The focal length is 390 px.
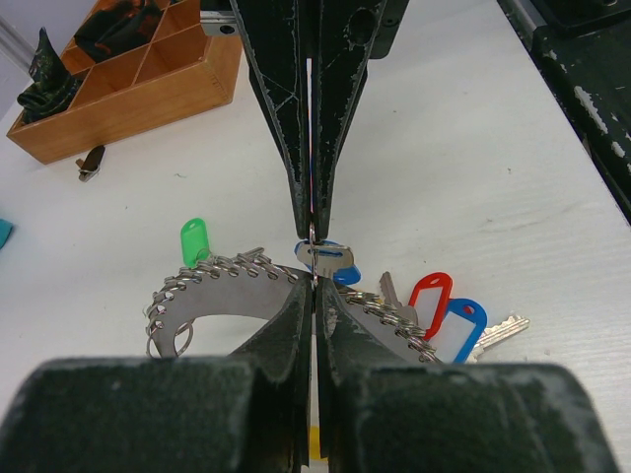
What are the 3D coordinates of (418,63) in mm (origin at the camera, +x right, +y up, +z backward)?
(83, 148, -329)

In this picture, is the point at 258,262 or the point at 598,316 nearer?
the point at 258,262

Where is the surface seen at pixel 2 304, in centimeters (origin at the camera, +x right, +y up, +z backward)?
(-28.1, -6.1, -33.5)

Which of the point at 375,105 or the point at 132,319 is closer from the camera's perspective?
the point at 132,319

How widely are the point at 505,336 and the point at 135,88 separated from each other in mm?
384

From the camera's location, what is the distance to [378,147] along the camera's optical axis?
0.289 m

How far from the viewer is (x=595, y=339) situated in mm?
175

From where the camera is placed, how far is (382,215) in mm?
253

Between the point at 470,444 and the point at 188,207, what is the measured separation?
0.322 metres

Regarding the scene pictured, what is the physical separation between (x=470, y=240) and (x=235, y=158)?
213 millimetres

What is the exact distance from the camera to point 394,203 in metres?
0.255

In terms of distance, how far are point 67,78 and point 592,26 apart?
1.650 ft

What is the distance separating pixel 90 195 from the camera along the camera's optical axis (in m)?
0.387

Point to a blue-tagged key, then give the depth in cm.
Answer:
[331, 255], 15.4 cm

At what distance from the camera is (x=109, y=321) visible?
0.281 metres

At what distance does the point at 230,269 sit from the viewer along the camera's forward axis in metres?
0.151

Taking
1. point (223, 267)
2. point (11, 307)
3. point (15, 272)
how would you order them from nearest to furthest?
point (223, 267), point (11, 307), point (15, 272)

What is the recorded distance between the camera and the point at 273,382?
0.131 feet
